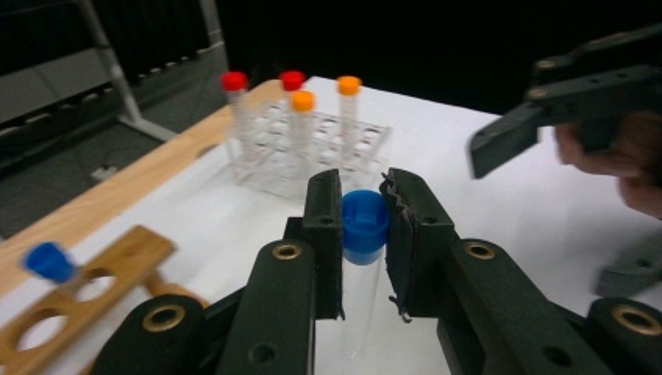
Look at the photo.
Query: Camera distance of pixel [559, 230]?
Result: Roughly 13.1 in
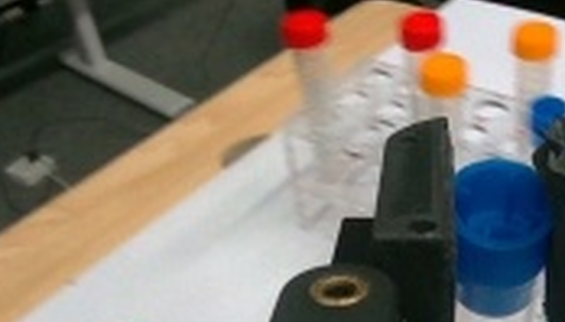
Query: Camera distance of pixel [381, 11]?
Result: Roughly 25.9 in
